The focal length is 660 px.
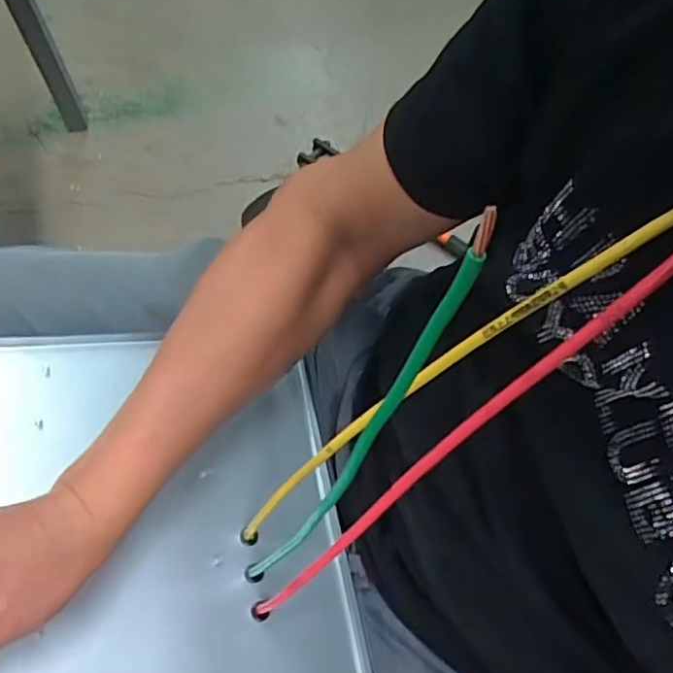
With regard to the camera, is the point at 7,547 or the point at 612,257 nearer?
the point at 612,257

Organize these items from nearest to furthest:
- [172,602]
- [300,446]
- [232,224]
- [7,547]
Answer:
[7,547] → [172,602] → [300,446] → [232,224]

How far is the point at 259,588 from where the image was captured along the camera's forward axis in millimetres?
468

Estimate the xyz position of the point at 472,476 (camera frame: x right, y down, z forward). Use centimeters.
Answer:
(7.3, 7.5, 35.9)

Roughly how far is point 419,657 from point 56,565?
254 millimetres

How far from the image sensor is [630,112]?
0.881ft

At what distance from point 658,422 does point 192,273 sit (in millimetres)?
409

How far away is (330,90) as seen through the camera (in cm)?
149.6

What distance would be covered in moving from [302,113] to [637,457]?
1297 mm

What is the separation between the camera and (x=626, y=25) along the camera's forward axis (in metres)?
0.269

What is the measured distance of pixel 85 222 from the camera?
51.32 inches

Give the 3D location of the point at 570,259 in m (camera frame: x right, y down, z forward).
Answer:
(0.110, -0.036, 0.308)

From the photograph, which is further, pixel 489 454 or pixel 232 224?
pixel 232 224

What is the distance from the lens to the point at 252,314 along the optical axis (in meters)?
0.404

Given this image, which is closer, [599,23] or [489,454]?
[599,23]

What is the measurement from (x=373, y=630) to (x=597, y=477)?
0.748 ft

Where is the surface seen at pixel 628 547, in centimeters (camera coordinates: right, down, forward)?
(13.7, 9.9, 31.2)

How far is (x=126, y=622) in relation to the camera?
1.424 ft

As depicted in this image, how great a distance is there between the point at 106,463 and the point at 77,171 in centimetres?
115.0

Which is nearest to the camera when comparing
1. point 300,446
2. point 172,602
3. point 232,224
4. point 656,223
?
point 656,223

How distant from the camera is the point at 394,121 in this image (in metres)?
0.386

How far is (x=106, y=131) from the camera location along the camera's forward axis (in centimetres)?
142.2

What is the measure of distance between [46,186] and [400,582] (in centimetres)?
113.3
